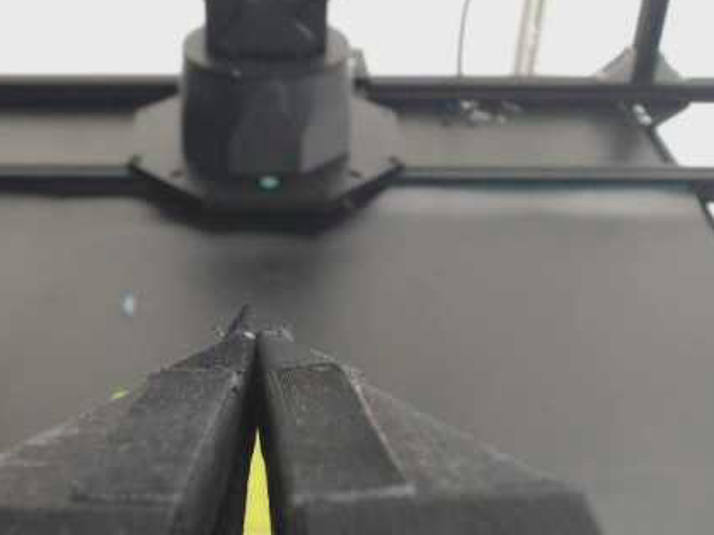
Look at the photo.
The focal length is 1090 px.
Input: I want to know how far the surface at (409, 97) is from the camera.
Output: 100.5 cm
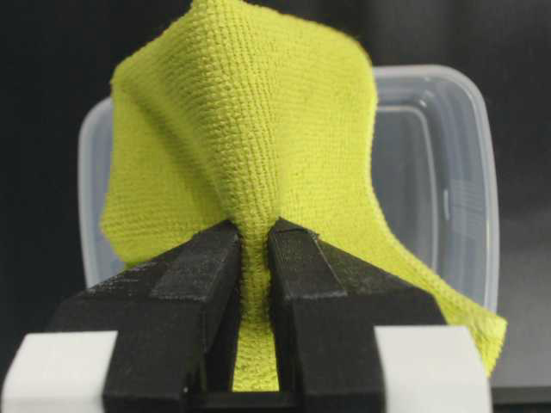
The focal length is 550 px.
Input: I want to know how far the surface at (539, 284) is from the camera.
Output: 34.7 cm
